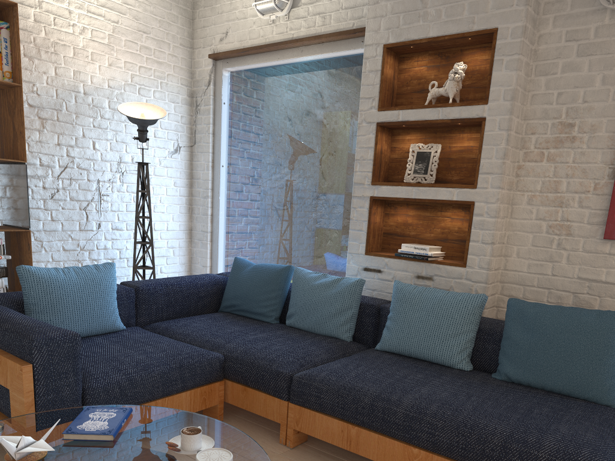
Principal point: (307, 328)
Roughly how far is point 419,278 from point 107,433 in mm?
2114

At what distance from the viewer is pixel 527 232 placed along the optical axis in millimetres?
2941

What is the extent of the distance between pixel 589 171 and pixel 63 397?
8.97 feet

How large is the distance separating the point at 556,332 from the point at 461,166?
4.11 feet

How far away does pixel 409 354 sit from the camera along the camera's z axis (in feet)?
9.10

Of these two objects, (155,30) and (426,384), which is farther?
(155,30)

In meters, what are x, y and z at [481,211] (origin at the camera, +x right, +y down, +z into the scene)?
(0.97, -0.65, 2.91)

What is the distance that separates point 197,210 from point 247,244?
1.92 feet

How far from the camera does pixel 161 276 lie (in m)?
4.54

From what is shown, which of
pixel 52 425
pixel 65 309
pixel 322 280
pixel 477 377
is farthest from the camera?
pixel 322 280

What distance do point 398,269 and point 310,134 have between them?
133cm

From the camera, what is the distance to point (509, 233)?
300cm

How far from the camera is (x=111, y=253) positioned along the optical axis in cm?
412

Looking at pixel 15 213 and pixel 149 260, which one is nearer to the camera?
pixel 15 213

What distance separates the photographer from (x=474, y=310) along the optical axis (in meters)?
2.64

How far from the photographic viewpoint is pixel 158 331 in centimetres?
317

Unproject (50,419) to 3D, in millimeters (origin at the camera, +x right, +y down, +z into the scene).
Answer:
(-885, 317, 1805)

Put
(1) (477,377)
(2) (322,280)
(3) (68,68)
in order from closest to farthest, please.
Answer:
(1) (477,377) → (2) (322,280) → (3) (68,68)

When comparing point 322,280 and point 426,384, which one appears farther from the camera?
point 322,280

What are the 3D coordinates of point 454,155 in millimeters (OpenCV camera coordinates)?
(878, -1030, 3130)

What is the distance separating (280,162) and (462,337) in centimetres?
220

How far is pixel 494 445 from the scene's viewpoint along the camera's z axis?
195 cm

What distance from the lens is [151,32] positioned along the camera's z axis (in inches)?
159
